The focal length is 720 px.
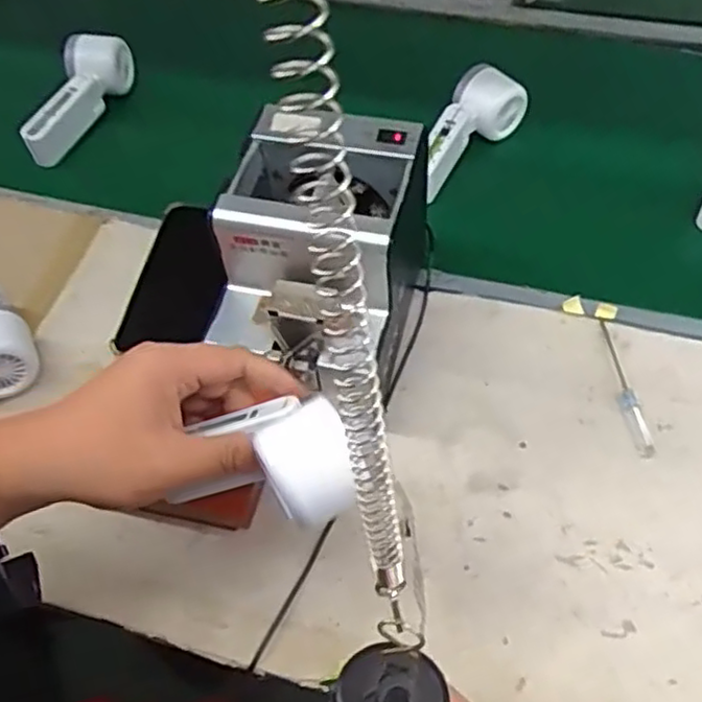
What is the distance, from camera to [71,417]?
382 millimetres

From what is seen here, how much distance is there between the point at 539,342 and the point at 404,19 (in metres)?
0.54

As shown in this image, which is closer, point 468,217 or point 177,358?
point 177,358

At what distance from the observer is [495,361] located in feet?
1.88

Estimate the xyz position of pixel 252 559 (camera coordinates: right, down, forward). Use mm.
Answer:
(-68, 143, 492)

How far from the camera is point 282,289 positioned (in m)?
0.50

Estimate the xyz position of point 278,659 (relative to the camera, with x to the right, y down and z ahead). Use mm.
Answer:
(-45, 193, 446)

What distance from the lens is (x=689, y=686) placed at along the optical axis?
0.42m

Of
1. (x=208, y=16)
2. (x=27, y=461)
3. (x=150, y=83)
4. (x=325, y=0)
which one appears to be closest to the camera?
(x=27, y=461)

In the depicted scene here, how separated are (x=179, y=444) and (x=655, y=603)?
315mm

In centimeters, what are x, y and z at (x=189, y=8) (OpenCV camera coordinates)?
(-24.6, -52.2, 112.0)

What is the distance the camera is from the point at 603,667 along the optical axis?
0.43 m

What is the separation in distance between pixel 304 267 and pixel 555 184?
454mm

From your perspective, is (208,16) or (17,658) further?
(208,16)

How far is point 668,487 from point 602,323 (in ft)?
0.47

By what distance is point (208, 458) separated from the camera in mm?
394

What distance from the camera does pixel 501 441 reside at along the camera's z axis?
531mm

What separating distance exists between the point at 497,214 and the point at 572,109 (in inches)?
5.60

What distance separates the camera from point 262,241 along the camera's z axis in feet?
1.61

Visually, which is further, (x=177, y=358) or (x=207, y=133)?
(x=207, y=133)

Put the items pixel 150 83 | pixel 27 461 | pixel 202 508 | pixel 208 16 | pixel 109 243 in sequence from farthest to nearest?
pixel 208 16 > pixel 150 83 > pixel 109 243 > pixel 202 508 > pixel 27 461

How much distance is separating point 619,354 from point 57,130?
2.005 feet

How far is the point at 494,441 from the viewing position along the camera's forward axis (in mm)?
532
